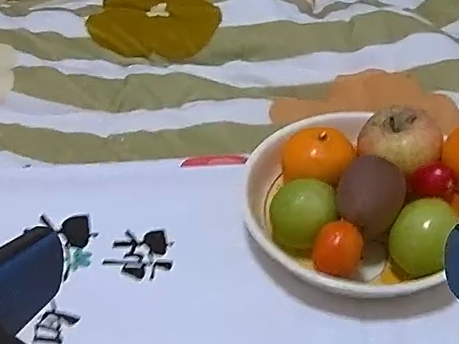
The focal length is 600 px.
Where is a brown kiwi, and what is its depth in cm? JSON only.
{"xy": [371, 195], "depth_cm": 40.2}
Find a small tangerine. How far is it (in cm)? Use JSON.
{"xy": [339, 247], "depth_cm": 37.8}
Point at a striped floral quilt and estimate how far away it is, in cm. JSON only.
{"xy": [102, 53], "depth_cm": 102.8}
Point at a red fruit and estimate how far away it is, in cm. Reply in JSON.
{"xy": [432, 179], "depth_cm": 41.8}
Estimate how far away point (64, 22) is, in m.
1.094
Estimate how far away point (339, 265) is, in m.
0.376
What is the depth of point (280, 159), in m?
0.497
